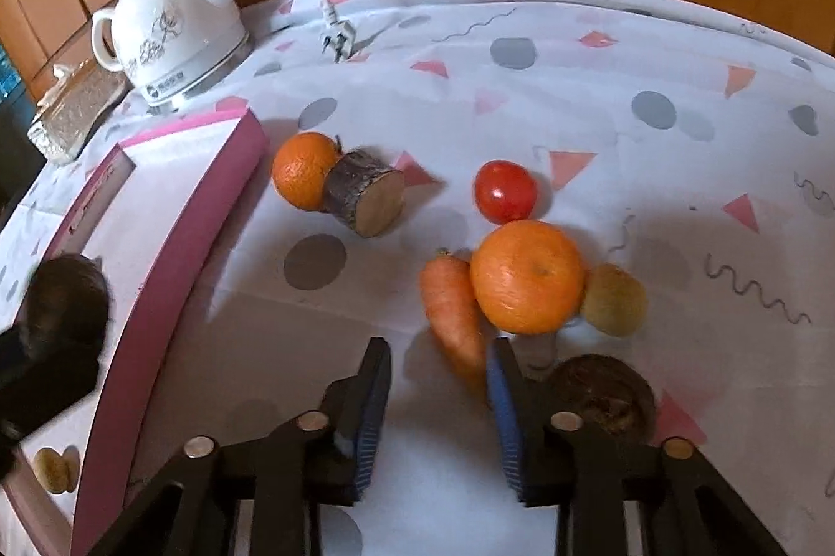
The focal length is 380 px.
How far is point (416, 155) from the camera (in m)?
0.20
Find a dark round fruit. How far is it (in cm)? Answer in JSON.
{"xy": [596, 386], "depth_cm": 10.4}
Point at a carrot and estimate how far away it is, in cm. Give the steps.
Pixel: (451, 310)
Opposite edges: (438, 253), (468, 386)
Span in the image = sqrt((468 - 438)^2 + (386 - 253)^2) = 136 px
Real span ≈ 4.9 cm
Depth = focal length * real span / span in the image = 380 * 4.9 / 136 = 13.7 cm
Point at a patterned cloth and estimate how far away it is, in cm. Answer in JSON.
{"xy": [700, 149], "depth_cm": 18.2}
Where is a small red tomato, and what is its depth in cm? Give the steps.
Pixel: (503, 186)
Opposite edges: (474, 197), (535, 183)
Span in the image = sqrt((535 - 474)^2 + (197 - 183)^2) = 63 px
Real span ≈ 2.7 cm
Depth = focal length * real span / span in the image = 380 * 2.7 / 63 = 16.3 cm
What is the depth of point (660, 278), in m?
0.14
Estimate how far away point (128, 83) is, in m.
0.44
